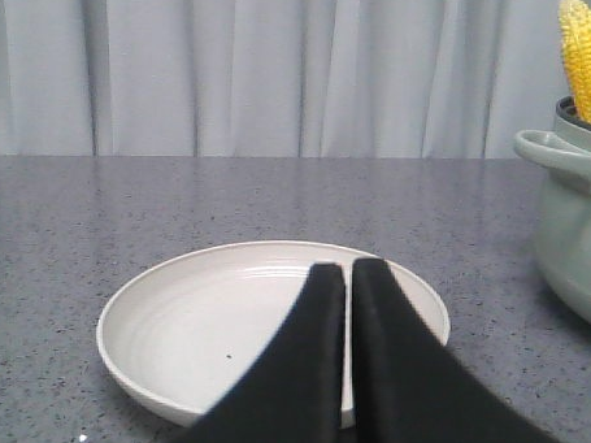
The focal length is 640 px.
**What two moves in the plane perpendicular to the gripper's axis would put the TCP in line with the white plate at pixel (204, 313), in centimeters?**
left by 8.6 centimeters and down by 17.8 centimeters

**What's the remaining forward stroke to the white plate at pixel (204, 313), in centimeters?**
23.5 centimeters

